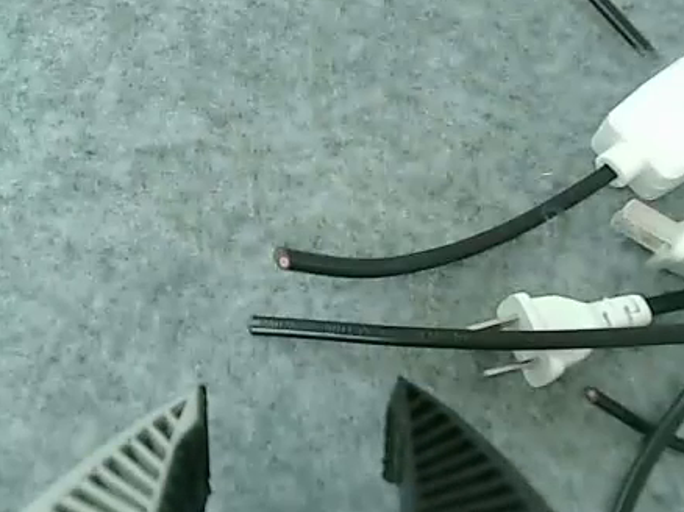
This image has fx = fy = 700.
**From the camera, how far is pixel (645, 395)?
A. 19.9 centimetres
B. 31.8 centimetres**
A

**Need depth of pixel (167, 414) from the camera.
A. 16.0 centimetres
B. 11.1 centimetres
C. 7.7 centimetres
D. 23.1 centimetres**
B

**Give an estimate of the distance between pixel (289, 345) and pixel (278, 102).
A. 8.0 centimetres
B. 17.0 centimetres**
A

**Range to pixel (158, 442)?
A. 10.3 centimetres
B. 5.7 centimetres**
A

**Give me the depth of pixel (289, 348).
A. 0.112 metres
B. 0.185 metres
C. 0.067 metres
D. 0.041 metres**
B

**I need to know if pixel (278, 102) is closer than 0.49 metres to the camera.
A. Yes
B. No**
A

